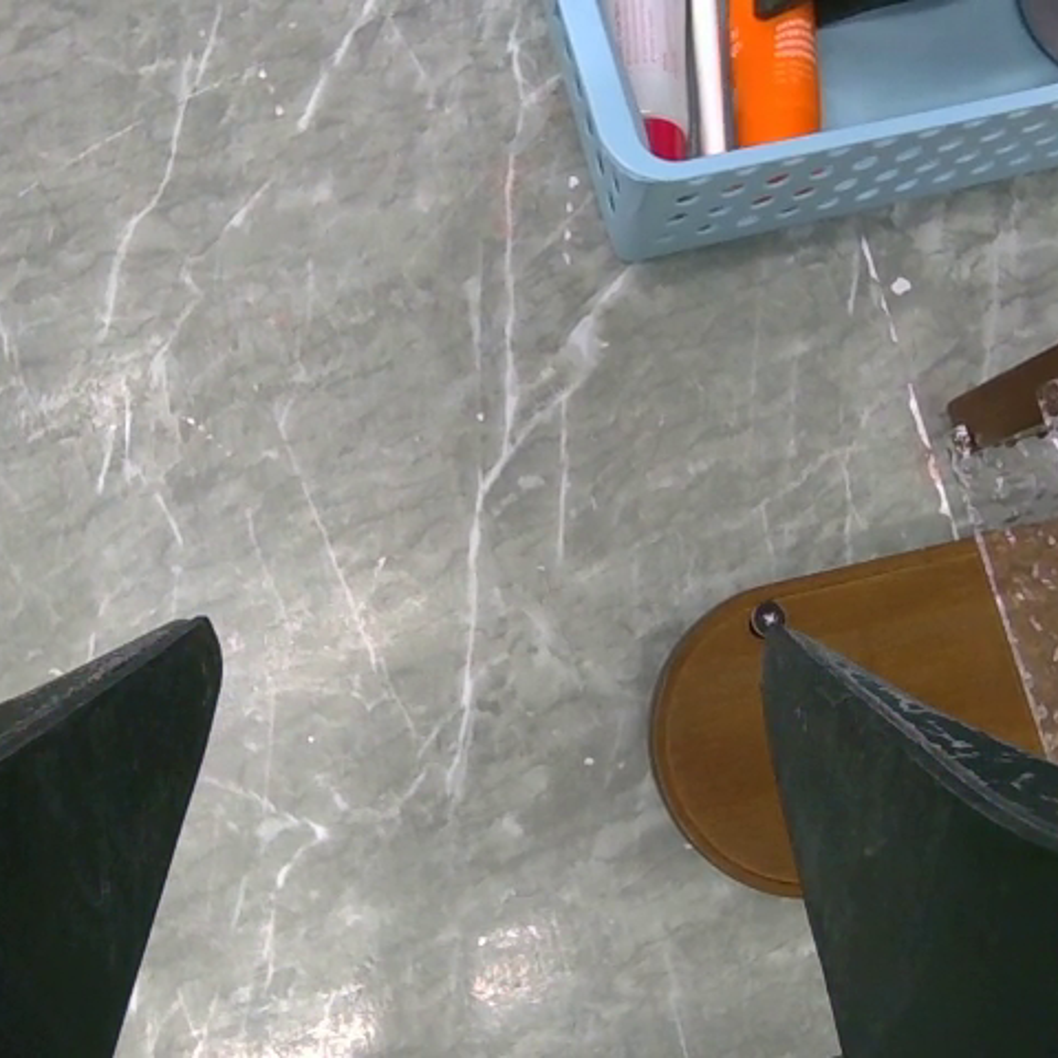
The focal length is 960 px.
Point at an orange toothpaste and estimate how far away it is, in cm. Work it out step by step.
Position in the image: (770, 42)
Opposite edges: (730, 74), (816, 69)
Size in pixels = sqrt((816 - 730)^2 + (74 - 69)^2) = 86 px
Real size ≈ 3.0 cm
Depth = focal length * real size / size in pixels = 960 * 3.0 / 86 = 33.5 cm
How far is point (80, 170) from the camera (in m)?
0.343
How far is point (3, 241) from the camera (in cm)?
33.9
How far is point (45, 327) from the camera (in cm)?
33.6
